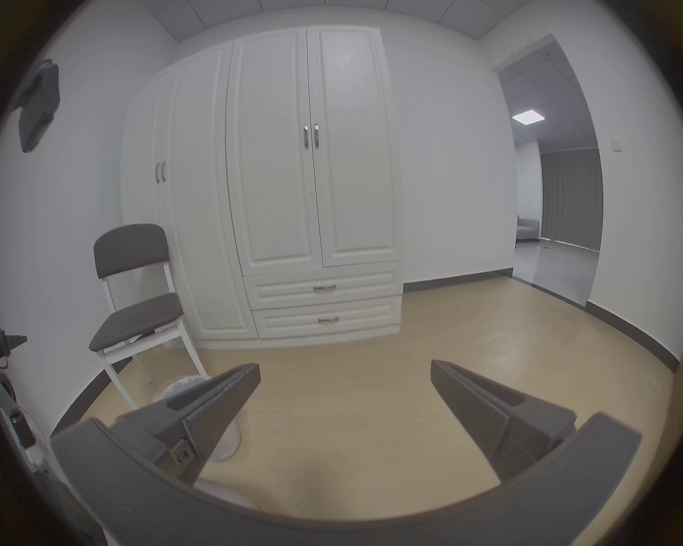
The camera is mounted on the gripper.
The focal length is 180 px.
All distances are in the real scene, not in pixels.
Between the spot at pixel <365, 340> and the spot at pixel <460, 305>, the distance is 81.8 centimetres.
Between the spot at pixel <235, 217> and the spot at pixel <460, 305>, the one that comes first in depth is the spot at pixel <235, 217>.
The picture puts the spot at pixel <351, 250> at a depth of 85.6 centimetres.
